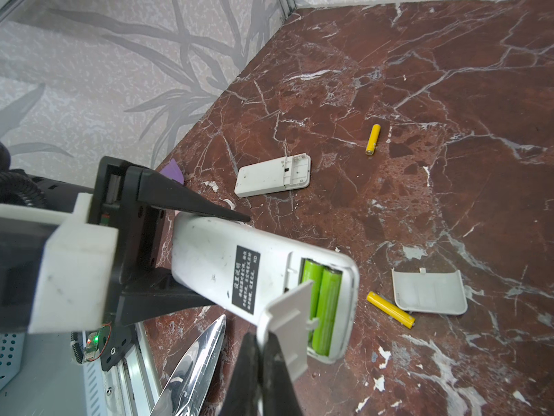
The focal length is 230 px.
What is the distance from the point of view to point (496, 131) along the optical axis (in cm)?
28.6

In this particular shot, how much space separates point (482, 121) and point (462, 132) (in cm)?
2.2

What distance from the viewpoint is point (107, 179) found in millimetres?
144

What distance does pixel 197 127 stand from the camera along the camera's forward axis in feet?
1.918

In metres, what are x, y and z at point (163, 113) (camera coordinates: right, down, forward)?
(-0.308, -0.239, 0.608)

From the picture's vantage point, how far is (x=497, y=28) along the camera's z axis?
346 mm

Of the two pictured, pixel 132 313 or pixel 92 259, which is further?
pixel 132 313

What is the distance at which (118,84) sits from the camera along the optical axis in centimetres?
51.9

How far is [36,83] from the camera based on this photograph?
433 millimetres

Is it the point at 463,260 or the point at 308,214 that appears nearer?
the point at 463,260

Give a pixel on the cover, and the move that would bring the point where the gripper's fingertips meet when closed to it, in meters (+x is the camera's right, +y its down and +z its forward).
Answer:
[287, 324], offset (0.013, -0.007, 0.001)

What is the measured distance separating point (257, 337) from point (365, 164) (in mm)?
297

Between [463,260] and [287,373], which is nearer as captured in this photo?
[287,373]

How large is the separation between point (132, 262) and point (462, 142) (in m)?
0.362

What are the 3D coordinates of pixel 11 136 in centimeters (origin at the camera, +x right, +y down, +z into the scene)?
(-55.3, -14.1, 44.1)

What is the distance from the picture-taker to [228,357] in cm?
28.9

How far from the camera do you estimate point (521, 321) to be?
20.9cm

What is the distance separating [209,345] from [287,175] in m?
0.245
